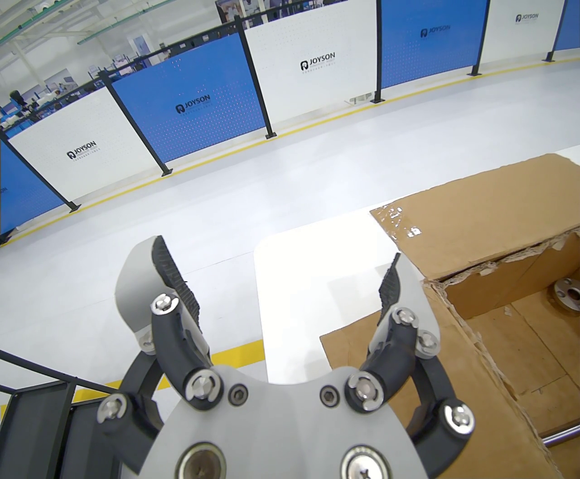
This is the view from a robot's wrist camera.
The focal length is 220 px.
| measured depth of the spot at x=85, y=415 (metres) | 0.93 |
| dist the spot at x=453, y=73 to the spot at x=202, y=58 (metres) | 3.14 |
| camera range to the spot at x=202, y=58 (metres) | 2.05 |
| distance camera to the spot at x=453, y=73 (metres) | 2.63 |
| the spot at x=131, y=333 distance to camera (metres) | 1.27 |
